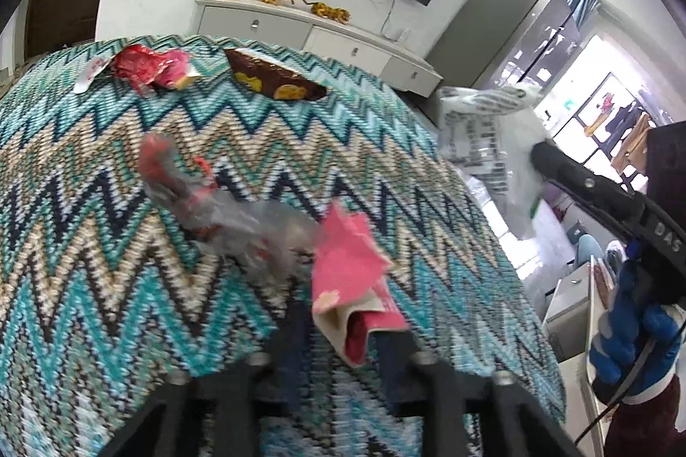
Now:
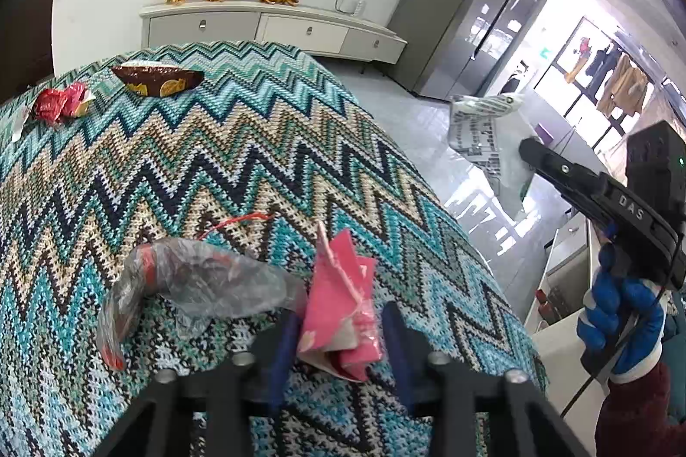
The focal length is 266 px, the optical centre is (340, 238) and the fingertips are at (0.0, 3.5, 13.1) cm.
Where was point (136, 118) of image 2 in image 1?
[252, 114]
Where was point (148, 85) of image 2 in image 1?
[264, 81]
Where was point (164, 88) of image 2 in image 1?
[281, 91]
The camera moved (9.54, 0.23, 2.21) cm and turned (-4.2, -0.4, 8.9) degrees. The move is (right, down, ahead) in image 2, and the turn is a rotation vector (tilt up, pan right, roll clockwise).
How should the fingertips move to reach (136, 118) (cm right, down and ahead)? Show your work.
Same point in image 1: (252, 114)
Lens distortion: too large to triangulate
Depth ≈ 16.7 cm
Right of the camera ≈ -18.3 cm
Down from the camera ≈ -10.8 cm
Offset = (right, down, depth) - fingertips = (-18.3, -10.8, 16.7) - (0.0, 3.5, 13.1) = (-18.3, -14.3, 3.6) cm
Between the fingers? no
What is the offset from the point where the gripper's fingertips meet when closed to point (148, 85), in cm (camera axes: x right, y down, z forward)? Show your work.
Same point in image 1: (264, 81)
Lens distortion: too large to triangulate
Depth ≈ 17.6 cm
Right of the camera ≈ -18.7 cm
Down from the camera ≈ -15.0 cm
Offset = (right, down, depth) - fingertips = (-18.7, -15.0, 17.6) - (0.0, 3.5, 13.1) = (-18.7, -18.5, 4.5) cm
Between the fingers? no
